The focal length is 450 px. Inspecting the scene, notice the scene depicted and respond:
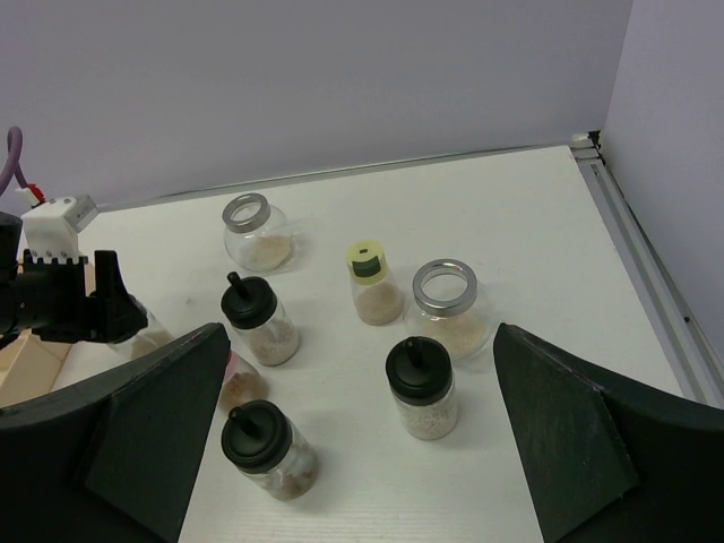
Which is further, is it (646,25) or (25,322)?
(646,25)

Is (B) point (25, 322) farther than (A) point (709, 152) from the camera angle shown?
No

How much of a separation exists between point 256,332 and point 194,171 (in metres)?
0.484

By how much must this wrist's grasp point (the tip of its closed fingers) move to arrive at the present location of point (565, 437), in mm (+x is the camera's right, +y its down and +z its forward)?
(45, 15, -54)

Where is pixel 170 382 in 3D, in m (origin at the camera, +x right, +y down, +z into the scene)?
(-0.046, 0.027, 0.108)

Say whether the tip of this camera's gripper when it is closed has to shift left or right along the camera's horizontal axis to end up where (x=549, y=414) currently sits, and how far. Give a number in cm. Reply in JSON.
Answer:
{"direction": "right", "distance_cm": 4.5}

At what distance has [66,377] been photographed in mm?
636

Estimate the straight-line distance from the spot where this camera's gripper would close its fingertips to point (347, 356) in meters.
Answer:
0.423

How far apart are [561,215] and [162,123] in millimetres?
685

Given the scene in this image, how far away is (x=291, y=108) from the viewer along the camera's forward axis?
76.0cm

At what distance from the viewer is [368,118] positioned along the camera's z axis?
77.1 centimetres

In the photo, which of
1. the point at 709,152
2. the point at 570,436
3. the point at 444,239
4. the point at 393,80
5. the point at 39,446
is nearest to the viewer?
the point at 39,446

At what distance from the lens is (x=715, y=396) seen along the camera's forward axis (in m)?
0.456

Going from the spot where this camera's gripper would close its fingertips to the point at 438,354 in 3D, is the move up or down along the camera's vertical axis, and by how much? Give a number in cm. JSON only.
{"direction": "down", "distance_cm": 5.8}

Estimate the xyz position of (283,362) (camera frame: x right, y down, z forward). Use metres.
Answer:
(-0.096, 0.120, 0.576)

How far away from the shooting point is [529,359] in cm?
11.6

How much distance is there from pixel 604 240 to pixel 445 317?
0.291 meters

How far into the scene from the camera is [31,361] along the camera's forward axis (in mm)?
599

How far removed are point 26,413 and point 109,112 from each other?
0.851 m

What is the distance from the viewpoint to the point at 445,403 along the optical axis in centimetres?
42.5

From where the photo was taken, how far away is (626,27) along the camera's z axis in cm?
63.9

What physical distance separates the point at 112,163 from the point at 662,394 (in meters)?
0.971

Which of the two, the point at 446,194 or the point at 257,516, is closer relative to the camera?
the point at 257,516

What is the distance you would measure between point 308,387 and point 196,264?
32.4 cm

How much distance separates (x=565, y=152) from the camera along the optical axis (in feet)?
2.412

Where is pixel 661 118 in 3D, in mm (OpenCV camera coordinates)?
(395, -198, 574)

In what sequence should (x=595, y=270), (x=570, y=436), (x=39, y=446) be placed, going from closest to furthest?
(x=39, y=446), (x=570, y=436), (x=595, y=270)
